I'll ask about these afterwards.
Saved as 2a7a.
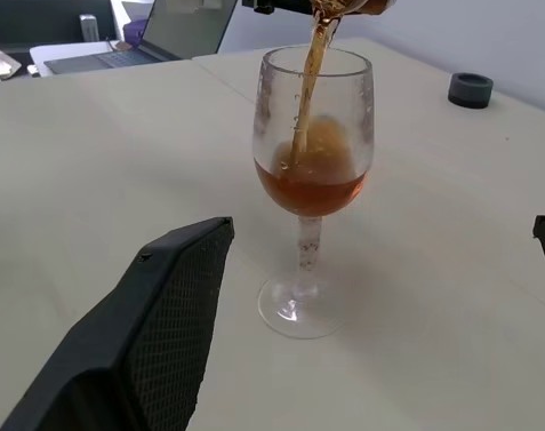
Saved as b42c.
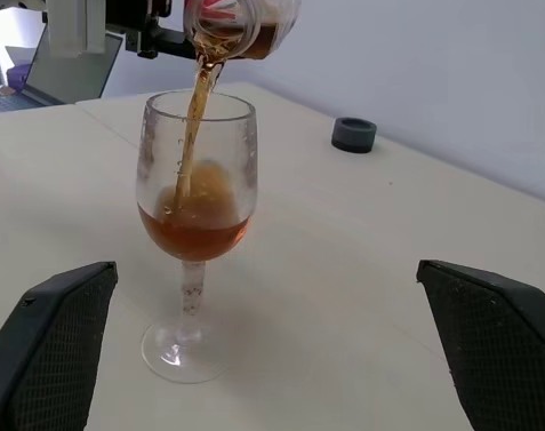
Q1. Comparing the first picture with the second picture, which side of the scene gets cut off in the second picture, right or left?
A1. left

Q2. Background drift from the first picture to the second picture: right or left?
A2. left

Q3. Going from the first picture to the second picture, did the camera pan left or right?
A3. right

